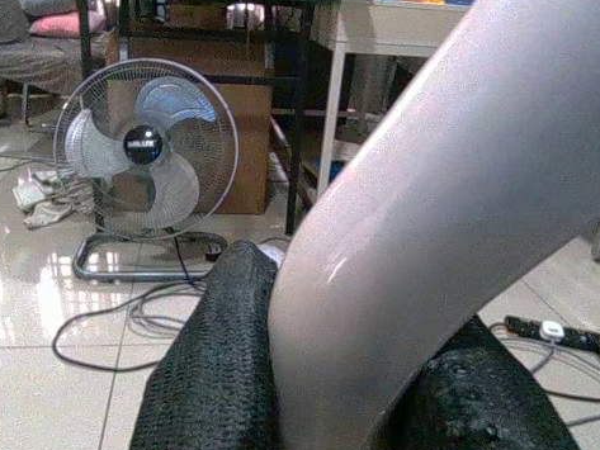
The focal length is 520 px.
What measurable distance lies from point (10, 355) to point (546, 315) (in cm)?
117.9

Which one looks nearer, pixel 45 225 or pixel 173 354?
pixel 173 354

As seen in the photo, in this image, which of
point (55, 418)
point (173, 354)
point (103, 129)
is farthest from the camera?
point (103, 129)

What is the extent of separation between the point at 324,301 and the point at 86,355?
103.0 centimetres

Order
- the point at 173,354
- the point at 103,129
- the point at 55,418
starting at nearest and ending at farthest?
1. the point at 173,354
2. the point at 55,418
3. the point at 103,129

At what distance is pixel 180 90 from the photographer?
1.182 m

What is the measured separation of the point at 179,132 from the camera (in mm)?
1192

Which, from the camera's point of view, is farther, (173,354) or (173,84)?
(173,84)

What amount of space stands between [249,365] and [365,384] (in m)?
0.016

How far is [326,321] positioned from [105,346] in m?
1.039

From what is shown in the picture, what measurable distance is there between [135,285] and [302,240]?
3.923 feet

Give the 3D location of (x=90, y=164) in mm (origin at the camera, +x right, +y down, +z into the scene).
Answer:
(-475, -138, 1140)

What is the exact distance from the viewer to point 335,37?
1261 mm

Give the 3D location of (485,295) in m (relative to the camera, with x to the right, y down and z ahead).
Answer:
(0.022, 0.008, 0.062)

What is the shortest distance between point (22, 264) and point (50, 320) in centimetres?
24.5

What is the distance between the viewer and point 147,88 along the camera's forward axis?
3.816 ft

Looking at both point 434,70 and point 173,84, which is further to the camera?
point 173,84

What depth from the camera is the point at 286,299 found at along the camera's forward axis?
0.065 metres

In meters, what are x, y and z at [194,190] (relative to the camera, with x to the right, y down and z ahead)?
(-0.242, -0.079, 1.162)

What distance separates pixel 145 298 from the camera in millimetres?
1154

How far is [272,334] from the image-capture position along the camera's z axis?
0.219ft

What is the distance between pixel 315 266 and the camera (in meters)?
0.063

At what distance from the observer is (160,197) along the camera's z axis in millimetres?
1171
